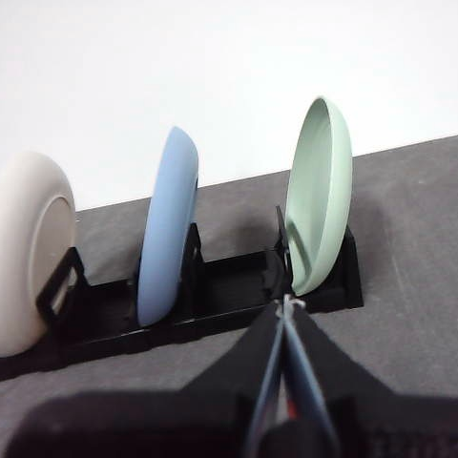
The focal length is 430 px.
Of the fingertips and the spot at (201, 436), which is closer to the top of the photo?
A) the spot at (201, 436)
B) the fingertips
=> B
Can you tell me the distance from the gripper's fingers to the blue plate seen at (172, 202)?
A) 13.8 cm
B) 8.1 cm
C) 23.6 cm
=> C
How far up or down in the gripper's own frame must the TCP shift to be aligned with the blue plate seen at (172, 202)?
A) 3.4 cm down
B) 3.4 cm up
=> A
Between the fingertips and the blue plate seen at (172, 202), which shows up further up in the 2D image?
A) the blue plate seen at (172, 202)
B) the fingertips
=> A
